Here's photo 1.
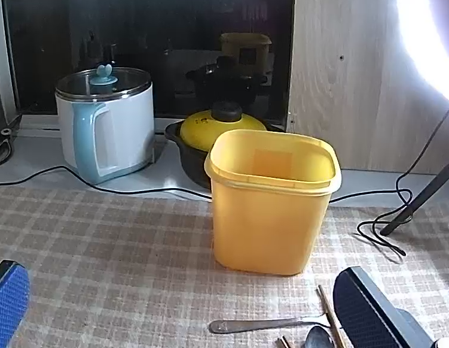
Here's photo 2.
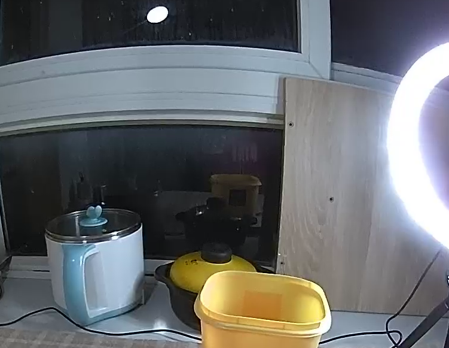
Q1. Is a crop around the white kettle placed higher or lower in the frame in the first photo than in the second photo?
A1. Higher.

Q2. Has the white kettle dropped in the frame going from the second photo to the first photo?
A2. No.

